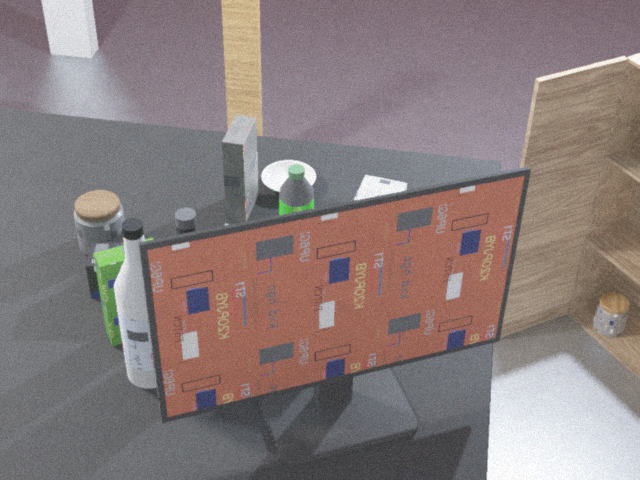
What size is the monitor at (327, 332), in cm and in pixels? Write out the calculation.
Real size ≈ 53.4 cm
Opposite edges: (154, 366), (506, 298)
Size in pixels = √((506 − 154)² + (366 − 298)²) = 359 px
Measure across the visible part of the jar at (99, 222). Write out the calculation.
Real size ≈ 9.5 cm
Opposite edges: (94, 191), (103, 241)
Size in pixels = √((103 − 94)² + (241 − 191)²) = 51 px
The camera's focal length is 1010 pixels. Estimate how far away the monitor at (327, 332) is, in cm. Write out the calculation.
Distance from the camera = focal length × real size ÷ size in pixels = 1010 × 53.4 ÷ 359 = 150.2 cm
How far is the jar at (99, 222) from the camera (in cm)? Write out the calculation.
Distance from the camera = focal length × real size ÷ size in pixels = 1010 × 9.5 ÷ 51 = 188.1 cm
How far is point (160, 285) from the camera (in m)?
1.276
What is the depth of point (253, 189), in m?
1.929
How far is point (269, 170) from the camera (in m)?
2.011
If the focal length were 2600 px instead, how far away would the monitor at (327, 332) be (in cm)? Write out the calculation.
Distance from the camera = focal length × real size ÷ size in pixels = 2600 × 53.4 ÷ 359 = 386.7 cm
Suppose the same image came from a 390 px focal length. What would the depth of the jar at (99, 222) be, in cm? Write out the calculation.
Distance from the camera = focal length × real size ÷ size in pixels = 390 × 9.5 ÷ 51 = 72.6 cm
